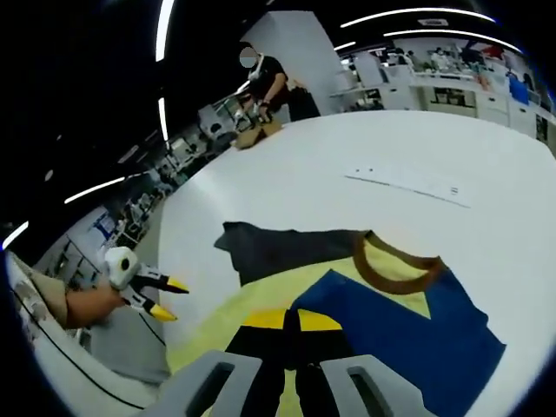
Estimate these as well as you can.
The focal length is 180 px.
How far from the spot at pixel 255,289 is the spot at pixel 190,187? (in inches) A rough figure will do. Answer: 47 inches
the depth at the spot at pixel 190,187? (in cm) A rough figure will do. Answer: 120 centimetres
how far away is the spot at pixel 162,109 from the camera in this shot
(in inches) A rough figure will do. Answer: 121 inches
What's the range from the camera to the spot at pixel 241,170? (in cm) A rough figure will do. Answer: 83 centimetres
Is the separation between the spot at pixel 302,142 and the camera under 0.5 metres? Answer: no
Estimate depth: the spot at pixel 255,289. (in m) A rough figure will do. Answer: 0.28 metres
